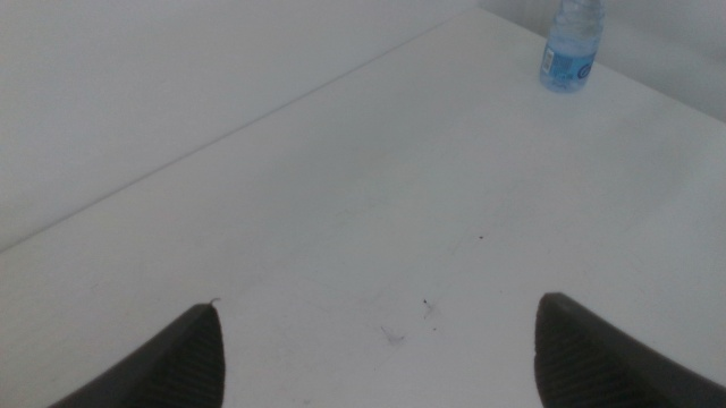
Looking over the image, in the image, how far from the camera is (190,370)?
9.7cm

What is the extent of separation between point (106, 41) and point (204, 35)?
4.09 inches

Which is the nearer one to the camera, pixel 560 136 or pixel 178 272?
pixel 178 272

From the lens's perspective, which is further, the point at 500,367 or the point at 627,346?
the point at 500,367

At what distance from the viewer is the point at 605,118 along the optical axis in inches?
25.96

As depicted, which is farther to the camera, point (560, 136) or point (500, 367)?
point (560, 136)

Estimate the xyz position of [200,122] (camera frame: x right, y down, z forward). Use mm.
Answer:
(-213, -106, 650)

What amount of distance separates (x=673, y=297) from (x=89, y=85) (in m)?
0.618

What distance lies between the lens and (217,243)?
572 millimetres

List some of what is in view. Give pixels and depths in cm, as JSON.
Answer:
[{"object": "bottle", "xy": [571, 51], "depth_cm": 64.5}]

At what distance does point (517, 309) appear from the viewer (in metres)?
0.494

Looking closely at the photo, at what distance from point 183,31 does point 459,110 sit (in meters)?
0.354

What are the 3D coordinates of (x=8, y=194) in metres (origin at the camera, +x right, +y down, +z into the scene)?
(-0.385, -0.013, 0.550)

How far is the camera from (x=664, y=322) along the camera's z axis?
1.566ft

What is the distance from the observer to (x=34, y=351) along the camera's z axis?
19.69 inches

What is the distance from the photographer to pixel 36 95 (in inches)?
19.94

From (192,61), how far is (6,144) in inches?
8.10

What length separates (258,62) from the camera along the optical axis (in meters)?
0.646
